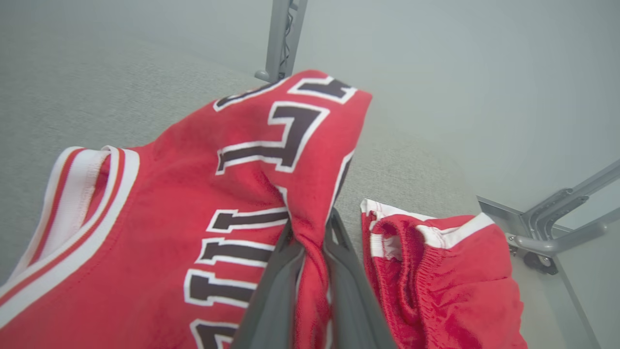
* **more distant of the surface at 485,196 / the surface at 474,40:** The surface at 485,196
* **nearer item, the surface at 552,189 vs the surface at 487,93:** The surface at 487,93
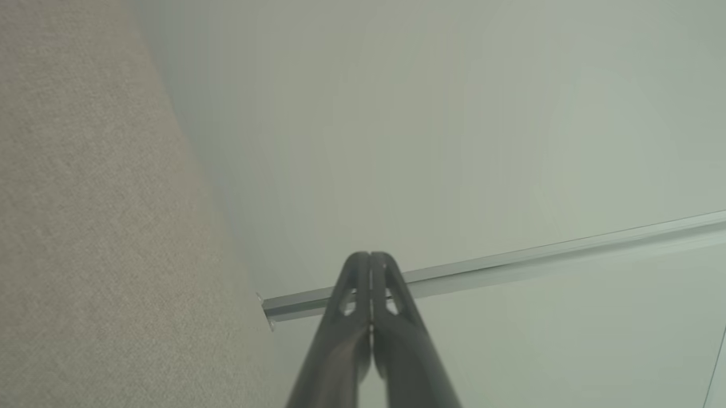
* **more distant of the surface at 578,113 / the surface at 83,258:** The surface at 578,113
